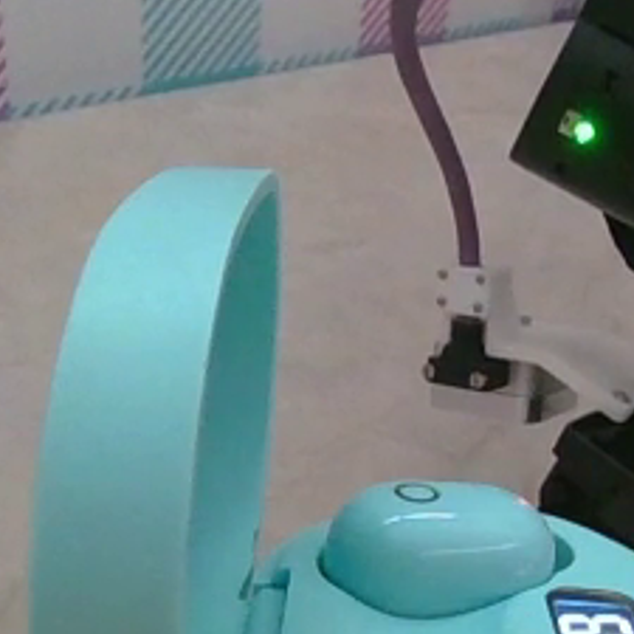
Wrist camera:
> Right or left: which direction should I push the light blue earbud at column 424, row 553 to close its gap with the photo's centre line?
Left.
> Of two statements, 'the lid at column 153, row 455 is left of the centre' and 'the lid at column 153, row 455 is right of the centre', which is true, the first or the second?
The first.
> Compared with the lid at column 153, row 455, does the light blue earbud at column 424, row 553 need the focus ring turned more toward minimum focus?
No.
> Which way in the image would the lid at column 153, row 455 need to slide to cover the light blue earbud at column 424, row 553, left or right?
Right.
